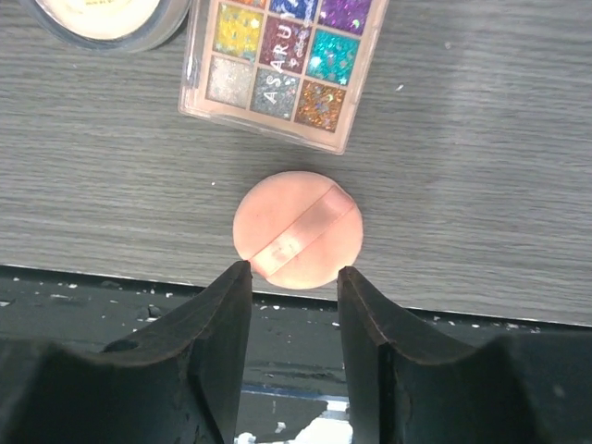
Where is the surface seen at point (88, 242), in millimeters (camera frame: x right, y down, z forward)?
(-108, 11, 209)

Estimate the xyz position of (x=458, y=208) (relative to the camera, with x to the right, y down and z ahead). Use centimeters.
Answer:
(7.4, -0.6, 18.2)

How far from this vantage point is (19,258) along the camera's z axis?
0.217 meters

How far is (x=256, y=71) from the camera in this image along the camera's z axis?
163mm

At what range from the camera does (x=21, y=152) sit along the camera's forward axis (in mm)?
193

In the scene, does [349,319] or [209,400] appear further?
[349,319]

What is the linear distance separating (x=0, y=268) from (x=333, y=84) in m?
0.205

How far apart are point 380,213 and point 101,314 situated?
6.46 inches

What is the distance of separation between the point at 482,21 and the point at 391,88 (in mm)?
41

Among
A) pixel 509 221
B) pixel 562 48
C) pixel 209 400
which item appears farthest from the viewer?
pixel 509 221

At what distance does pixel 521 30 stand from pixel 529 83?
21 millimetres

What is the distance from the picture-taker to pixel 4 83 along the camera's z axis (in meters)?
0.180

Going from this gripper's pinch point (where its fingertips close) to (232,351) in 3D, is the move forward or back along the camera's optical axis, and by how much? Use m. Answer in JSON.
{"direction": "back", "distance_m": 0.045}

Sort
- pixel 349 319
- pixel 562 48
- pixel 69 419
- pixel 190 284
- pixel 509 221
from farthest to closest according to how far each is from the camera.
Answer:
pixel 190 284, pixel 509 221, pixel 562 48, pixel 349 319, pixel 69 419

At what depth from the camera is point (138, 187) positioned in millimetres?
194

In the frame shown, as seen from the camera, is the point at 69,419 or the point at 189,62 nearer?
the point at 69,419

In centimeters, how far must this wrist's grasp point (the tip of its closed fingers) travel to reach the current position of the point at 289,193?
4.1

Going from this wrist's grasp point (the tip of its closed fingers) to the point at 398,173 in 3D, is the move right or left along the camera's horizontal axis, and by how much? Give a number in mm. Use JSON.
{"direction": "right", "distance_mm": 47}

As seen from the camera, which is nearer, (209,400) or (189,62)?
(209,400)

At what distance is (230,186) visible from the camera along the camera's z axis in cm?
18.9

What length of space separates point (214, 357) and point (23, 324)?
210mm

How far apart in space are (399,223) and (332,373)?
97 mm

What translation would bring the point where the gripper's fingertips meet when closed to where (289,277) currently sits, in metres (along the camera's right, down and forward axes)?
(-0.002, 0.006, 0.037)

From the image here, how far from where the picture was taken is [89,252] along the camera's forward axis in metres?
0.212

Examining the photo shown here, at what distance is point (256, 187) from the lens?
0.595 ft

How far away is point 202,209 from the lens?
195 millimetres

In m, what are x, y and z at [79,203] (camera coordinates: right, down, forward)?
(-0.108, -0.009, 0.200)
